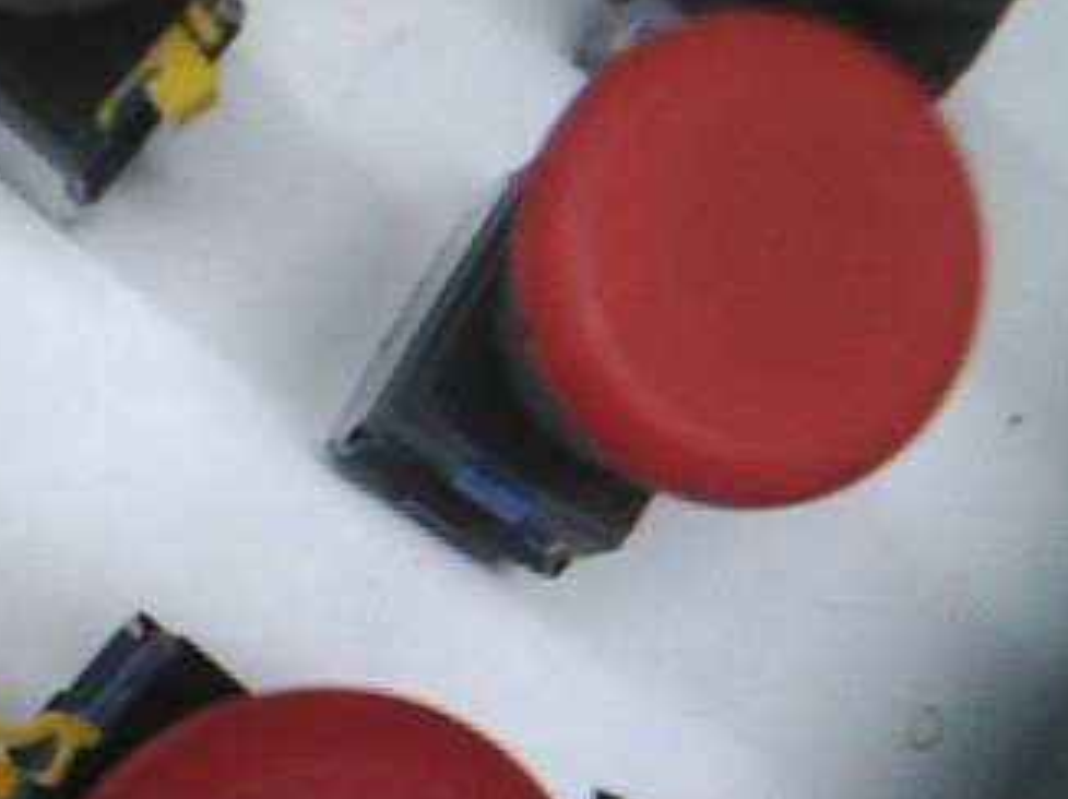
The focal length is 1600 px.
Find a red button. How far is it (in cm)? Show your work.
Pixel: (748, 237)
Opposite edges: (639, 46), (855, 476)
Apparent size = √((855 − 639)² + (476 − 46)²) = 481 px
Real size ≈ 3.8 cm
Depth = focal length × real size ÷ apparent size = 1600 × 3.8 ÷ 481 = 12.6 cm
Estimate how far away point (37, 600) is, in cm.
18.7
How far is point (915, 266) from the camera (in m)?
0.127
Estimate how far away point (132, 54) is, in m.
0.153
